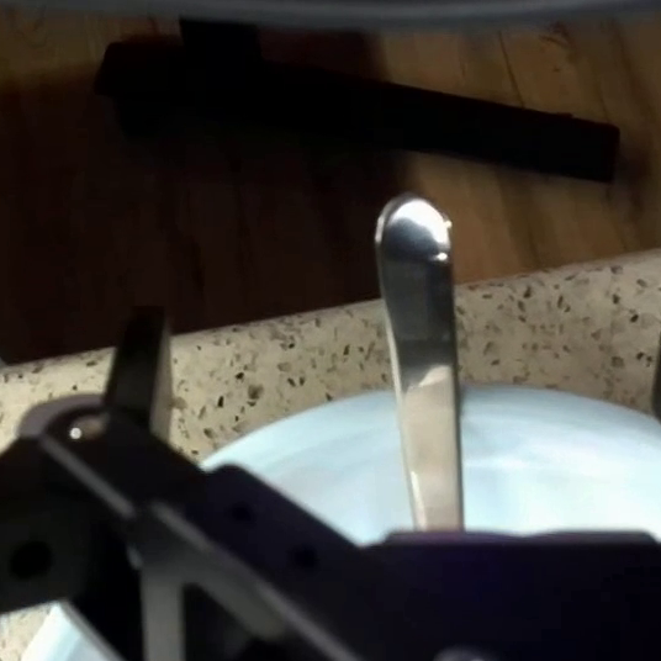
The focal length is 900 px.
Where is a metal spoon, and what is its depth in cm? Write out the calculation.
Position in the image: (426, 355)
Endpoints: (392, 364), (458, 361)
Span in pixels = sqrt((458 - 392)^2 + (364 - 361)^2) = 66 px
Actual span ≈ 1.2 cm
Depth = focal length * actual span / span in pixels = 900 * 1.2 / 66 = 16.4 cm
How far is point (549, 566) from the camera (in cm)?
9.3
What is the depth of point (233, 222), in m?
1.175
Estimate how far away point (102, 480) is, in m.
0.105
